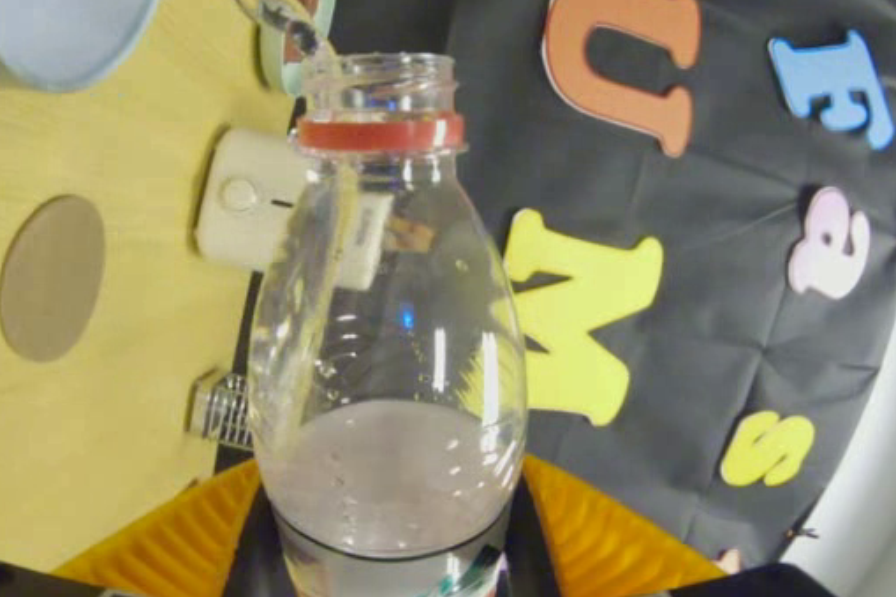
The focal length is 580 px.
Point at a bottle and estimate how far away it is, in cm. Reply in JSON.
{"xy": [382, 349], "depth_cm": 9.5}
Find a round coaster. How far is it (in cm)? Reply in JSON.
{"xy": [55, 261], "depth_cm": 29.0}
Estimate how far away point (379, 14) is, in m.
0.819
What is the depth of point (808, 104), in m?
0.943
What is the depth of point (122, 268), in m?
0.374
